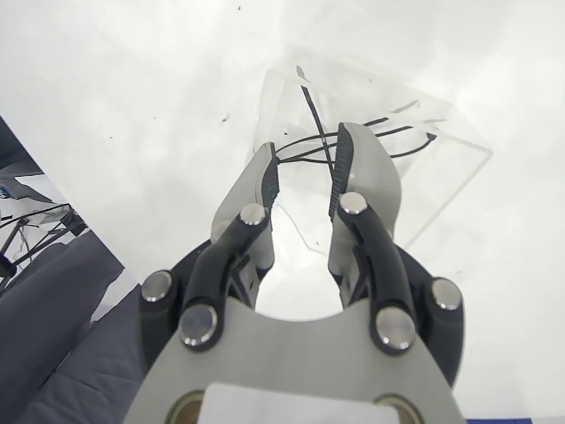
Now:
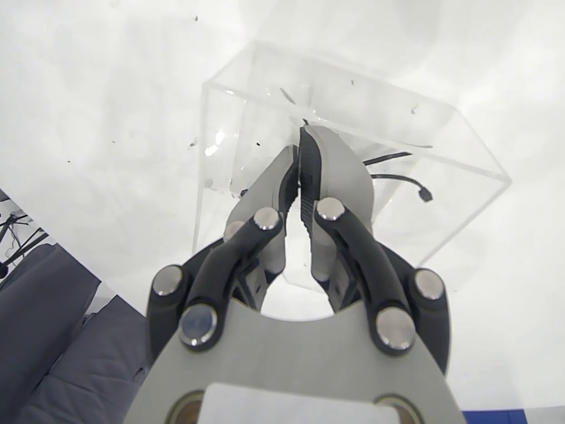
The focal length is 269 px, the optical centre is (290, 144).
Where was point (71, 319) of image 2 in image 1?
[79, 318]
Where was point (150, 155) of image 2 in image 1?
[187, 133]
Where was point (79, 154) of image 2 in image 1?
[122, 132]
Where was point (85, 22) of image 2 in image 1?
[146, 13]
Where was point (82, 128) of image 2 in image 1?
[129, 107]
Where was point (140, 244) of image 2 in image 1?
[166, 223]
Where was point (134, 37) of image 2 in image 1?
[186, 25]
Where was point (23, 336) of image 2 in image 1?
[33, 331]
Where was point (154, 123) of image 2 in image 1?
[194, 102]
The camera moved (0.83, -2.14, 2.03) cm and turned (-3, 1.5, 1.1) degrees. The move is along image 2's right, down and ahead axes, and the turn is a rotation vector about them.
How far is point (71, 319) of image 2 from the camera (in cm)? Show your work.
Same point in image 1: (79, 318)
Lens distortion: too large to triangulate
Estimated depth ≈ 60.0 cm
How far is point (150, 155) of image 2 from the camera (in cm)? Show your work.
Same point in image 1: (187, 133)
Lens distortion: small
Without the rotation = (187, 133) rotated by (3, -1.5, -1.1) degrees = (178, 121)
Parallax in y = 121 − 155 = -34 px
Pixels from centre = 121 − 144 = -23 px
Depth = (focal length × move down − pixels from centre × move ahead) / parallax = (269 × (-2.14) − (-23) × 2.03) / (-34) = (-575.66 − (-46.69)) / (-34) = -528.97 / (-34) = 15.6 cm
